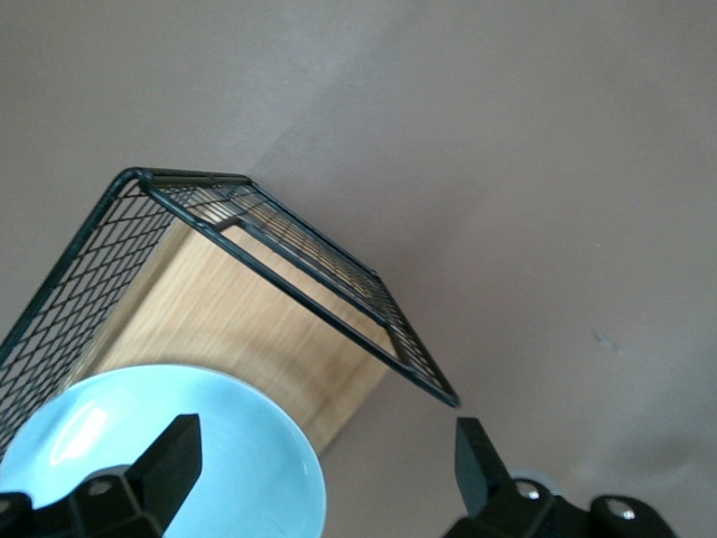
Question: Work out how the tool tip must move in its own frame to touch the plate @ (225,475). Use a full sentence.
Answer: Using the gripper's own axes, the move from the fingertips to the plate @ (225,475) is 71 millimeters left, 76 millimeters down and 91 millimeters forward.

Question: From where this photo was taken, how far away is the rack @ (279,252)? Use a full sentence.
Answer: The camera sees the rack @ (279,252) at a depth of 209 millimeters.

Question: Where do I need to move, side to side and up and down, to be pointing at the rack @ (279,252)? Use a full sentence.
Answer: The sideways and vertical offset from the gripper's axis to the rack @ (279,252) is 28 millimeters left and 63 millimeters up.

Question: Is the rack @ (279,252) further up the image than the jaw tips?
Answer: Yes.

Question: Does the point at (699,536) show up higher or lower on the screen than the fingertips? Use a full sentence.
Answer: In the picture, the point at (699,536) appears lower than the fingertips.

